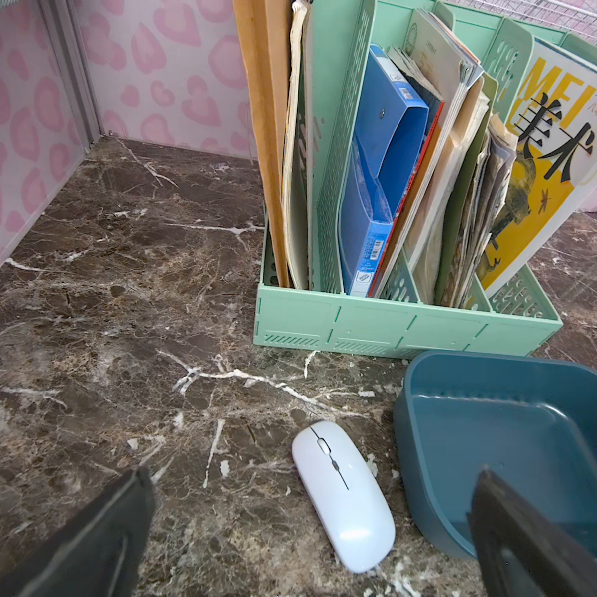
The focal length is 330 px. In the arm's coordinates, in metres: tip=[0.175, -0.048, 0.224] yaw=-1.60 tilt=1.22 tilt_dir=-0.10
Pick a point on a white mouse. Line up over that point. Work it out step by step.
White mouse: at (341, 483)
Spot straight below the gripper: (256, 573)
Offset right in the image ≈ 0.063 m
Offset up in the image ≈ 0.055 m
Image right, in the arm's axes = (cos(yaw), sin(yaw)) = (cos(-1.60), sin(-1.60)) = (-0.029, -1.000)
Image up, in the arm's axes = (-sin(yaw), cos(yaw)) = (1.000, -0.029)
Move = offset right × image right + offset up × image up = 0.063 × (-0.029, -1.000) + 0.055 × (1.000, -0.029) = (0.053, -0.065) m
Goal = tip + move = (0.175, -0.048) + (0.053, -0.065) = (0.228, -0.113) m
Length of the move = √(0.053² + (-0.065)²) = 0.084 m
Lined up before the move (within 0.02 m)? 0.084 ≥ 0.02, so no
